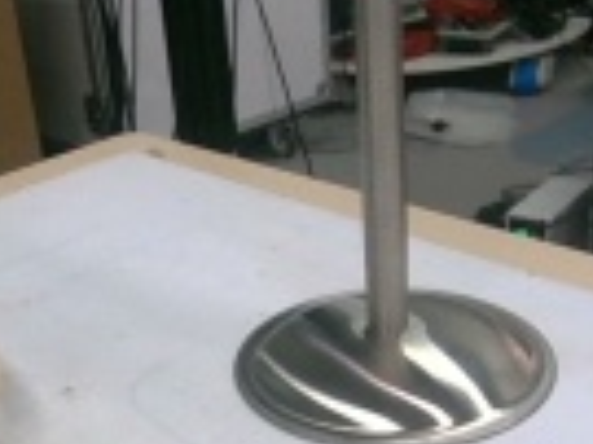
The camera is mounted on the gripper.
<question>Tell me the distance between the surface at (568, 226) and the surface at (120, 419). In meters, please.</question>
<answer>1.69 metres</answer>
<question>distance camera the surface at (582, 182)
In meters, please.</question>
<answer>2.13 metres</answer>
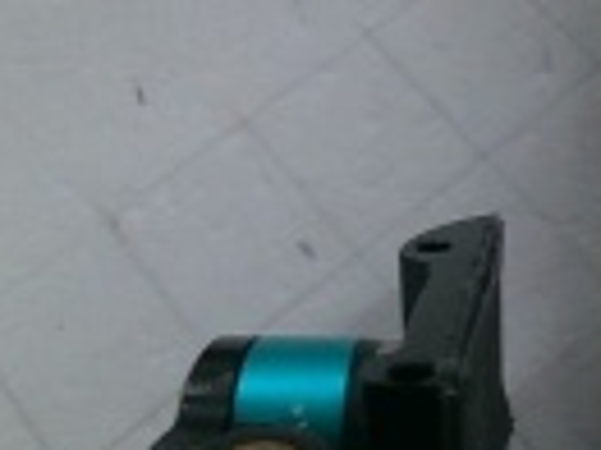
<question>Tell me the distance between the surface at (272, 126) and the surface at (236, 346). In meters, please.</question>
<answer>0.05 metres</answer>
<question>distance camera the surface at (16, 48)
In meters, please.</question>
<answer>0.15 metres</answer>
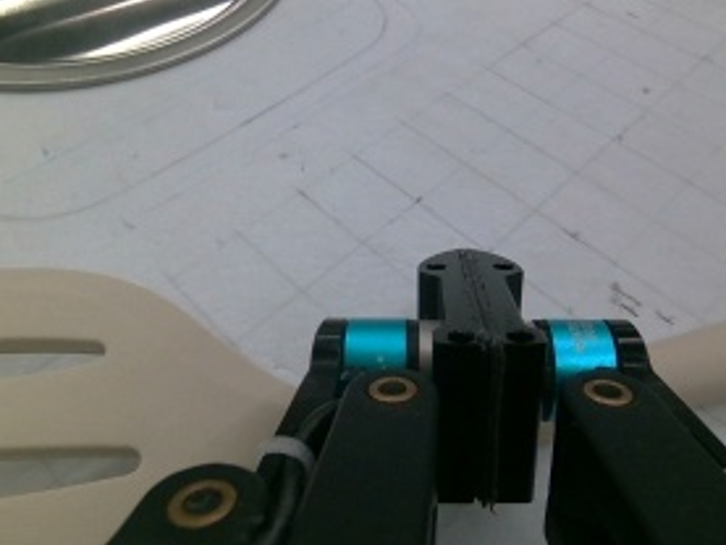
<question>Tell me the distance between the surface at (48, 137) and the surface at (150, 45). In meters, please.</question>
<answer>0.05 metres</answer>
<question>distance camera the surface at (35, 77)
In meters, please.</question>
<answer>0.18 metres</answer>
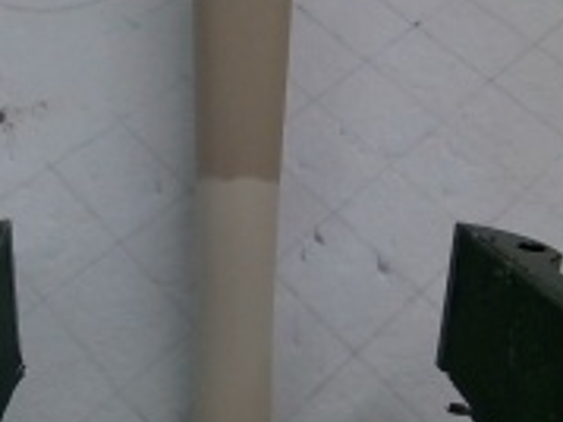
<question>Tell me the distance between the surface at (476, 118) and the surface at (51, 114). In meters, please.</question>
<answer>0.10 metres</answer>
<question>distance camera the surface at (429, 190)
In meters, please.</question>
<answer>0.16 metres</answer>
